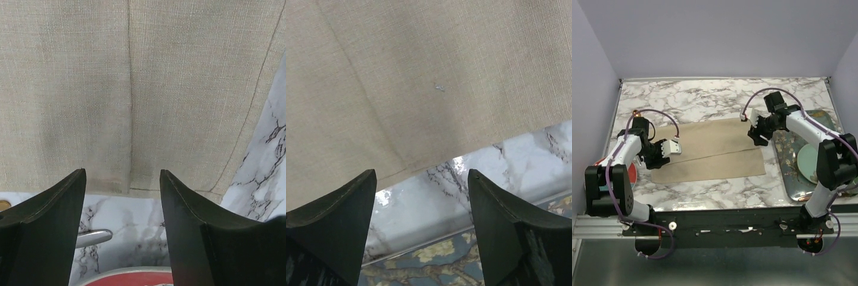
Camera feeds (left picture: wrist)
Comparing the spot at 250,208 and the spot at 75,87, the smaller distance from the camera belongs to the spot at 75,87.
From the look of it, the napkin seen at 120,89 is 6 in from the camera.
Comparing the spot at 44,34 with the spot at 161,252, the nearer to the camera is the spot at 44,34.
Between the spot at 230,95 and the spot at 253,13, the one that lies farther from the camera is the spot at 230,95.
In the real scene, the napkin seen at 120,89 and the spot at 230,95 are separated by 3 in, point to point.
Along the camera's viewing axis, the spot at 240,30 is 5 in out.
The segment joining the spot at 44,34 and the spot at 240,30 has a length of 5 in.
